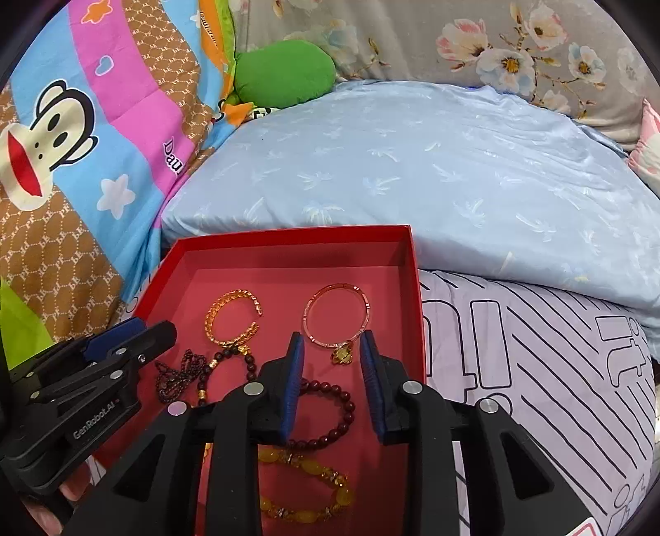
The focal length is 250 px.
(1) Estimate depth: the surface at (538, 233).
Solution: 7.5 in
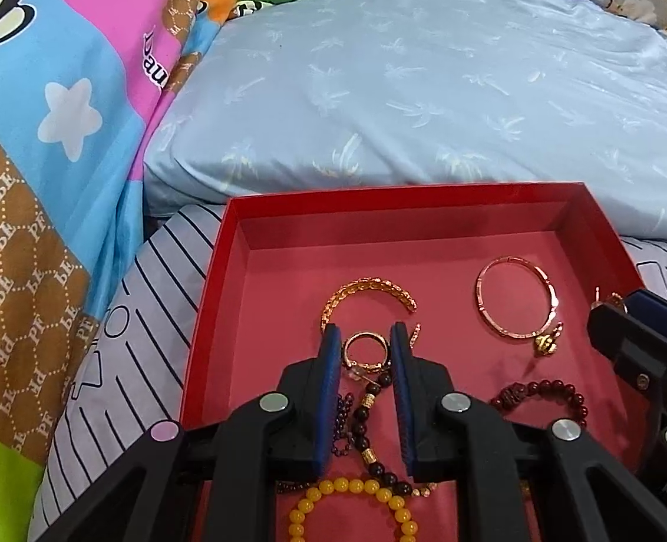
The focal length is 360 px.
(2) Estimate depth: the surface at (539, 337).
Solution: 7.4 in
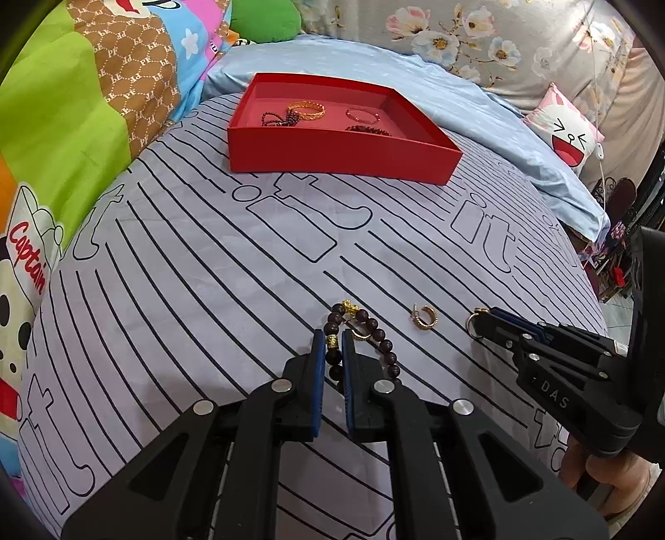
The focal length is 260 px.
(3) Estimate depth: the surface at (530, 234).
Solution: 10.4 in
